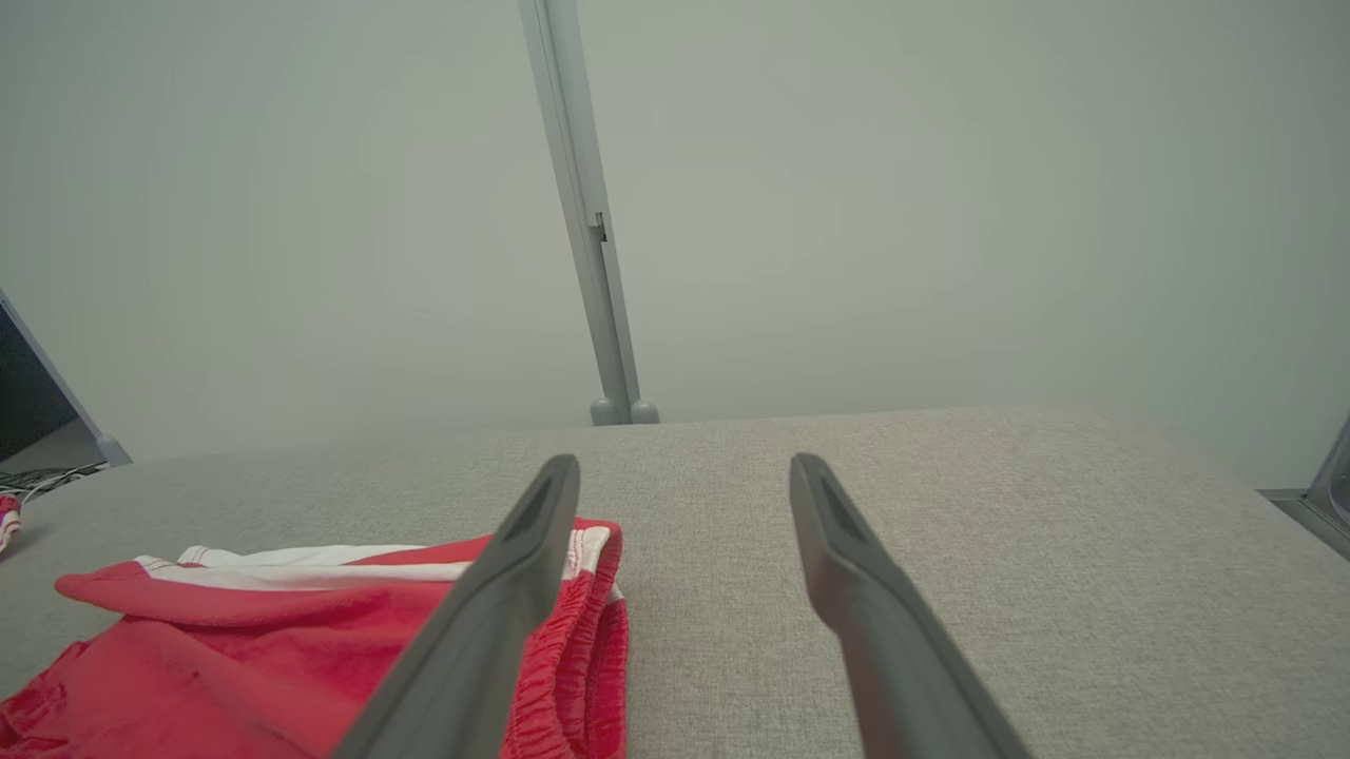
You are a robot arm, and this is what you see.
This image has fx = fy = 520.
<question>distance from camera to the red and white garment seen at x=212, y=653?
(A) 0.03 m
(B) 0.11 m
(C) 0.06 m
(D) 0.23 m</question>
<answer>D</answer>
